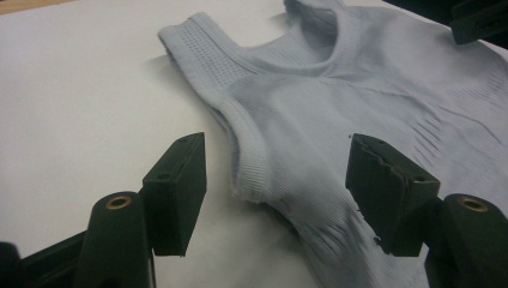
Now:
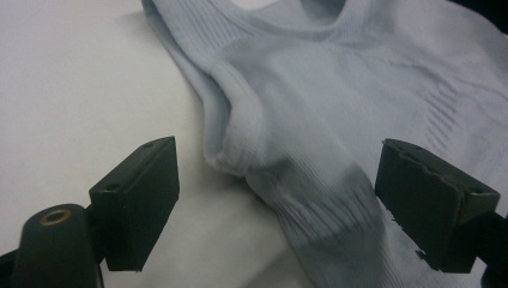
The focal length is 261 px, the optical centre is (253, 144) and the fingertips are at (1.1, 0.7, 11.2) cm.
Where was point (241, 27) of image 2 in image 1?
[246, 67]
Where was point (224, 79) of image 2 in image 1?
[231, 115]
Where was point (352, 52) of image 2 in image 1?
[346, 84]
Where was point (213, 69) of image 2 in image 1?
[221, 105]
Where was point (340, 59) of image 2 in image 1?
[335, 91]
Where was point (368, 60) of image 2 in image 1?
[361, 91]
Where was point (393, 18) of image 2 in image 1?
[382, 51]
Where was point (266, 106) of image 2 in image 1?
[269, 140]
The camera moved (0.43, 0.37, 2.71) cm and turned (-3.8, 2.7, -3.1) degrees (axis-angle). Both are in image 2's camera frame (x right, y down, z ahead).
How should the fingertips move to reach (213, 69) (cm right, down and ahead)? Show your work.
In image 1: (221, 105)
Lens distortion: small
With the camera's turn undone = (221, 105) rotated by (3.8, -2.7, 3.1) degrees = (211, 85)
Parallax in y = 85 - 69 = 16 px
Pixels from centre = 85 - 144 = -59 px
Depth = (focal length * move down - pixels from centre * move ahead) / parallax = (261 * 0.37 - (-59) * 2.71) / 16 = (96.57 - (-159.89)) / 16 = 256.46 / 16 = 16.0 cm
Right of the camera = (x - centre x) * depth / focal length = (213 - 253) * 16.0 / 261 = -2.5 cm
Down from the camera = (y - centre y) * depth / focal length = (69 - 144) * 16.0 / 261 = -4.6 cm
From the fingertips = (right, down, depth) - fingertips = (-2.5, -4.6, 16.0) - (1.1, 0.7, 11.2) = (-3.6, -5.3, 4.8) cm
Would closing now pinch that exact spot? no
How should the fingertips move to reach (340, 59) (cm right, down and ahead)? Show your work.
In image 1: (335, 91)
Lens distortion: small, but the point shifts too little to triangulate reliably
Depth: about 20.1 cm
Right of the camera = (x - centre x) * depth / focal length = (340 - 253) * 20.1 / 261 = 6.7 cm
Down from the camera = (y - centre y) * depth / focal length = (59 - 144) * 20.1 / 261 = -6.5 cm
From the fingertips = (right, down, depth) - fingertips = (6.7, -6.5, 20.1) - (1.1, 0.7, 11.2) = (5.6, -7.2, 8.9) cm
Would closing now pinch that exact spot? no
